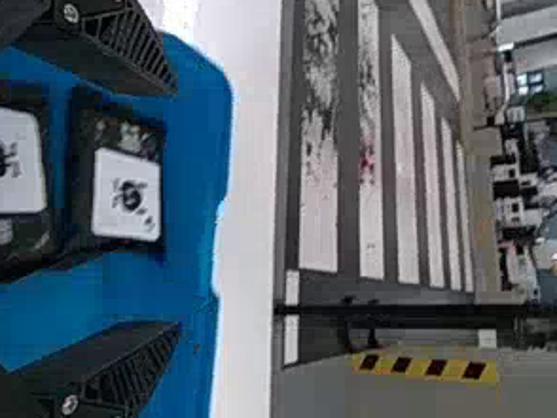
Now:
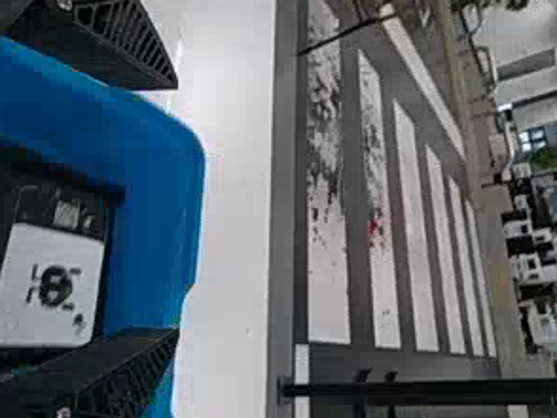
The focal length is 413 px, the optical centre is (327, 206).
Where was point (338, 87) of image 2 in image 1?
[335, 20]
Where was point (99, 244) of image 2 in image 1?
[156, 166]
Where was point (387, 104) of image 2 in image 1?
[385, 40]
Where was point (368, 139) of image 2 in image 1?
[363, 75]
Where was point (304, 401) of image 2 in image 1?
[293, 320]
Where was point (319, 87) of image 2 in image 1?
[316, 20]
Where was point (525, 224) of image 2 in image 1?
[513, 168]
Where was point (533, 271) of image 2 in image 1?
[515, 214]
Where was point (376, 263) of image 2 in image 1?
[365, 199]
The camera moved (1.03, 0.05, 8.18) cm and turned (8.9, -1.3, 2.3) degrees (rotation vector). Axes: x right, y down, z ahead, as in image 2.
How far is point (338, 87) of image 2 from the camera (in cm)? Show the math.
Match in image 1: (335, 20)
Lens distortion: small
With the camera's turn undone = (335, 20) rotated by (-8.9, 1.3, -2.3) degrees = (338, 92)
Shift in y = 92 − 87 = 5 px, too small to triangulate
Depth by eye ≈ 271.0 cm
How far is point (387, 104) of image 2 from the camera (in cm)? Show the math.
Match in image 1: (385, 40)
Lens distortion: small
With the camera's turn undone = (385, 40) rotated by (-8.9, 1.3, -2.3) degrees = (386, 108)
Shift in y = 108 − 104 = 4 px, too small to triangulate
Depth by eye ≈ 350.6 cm
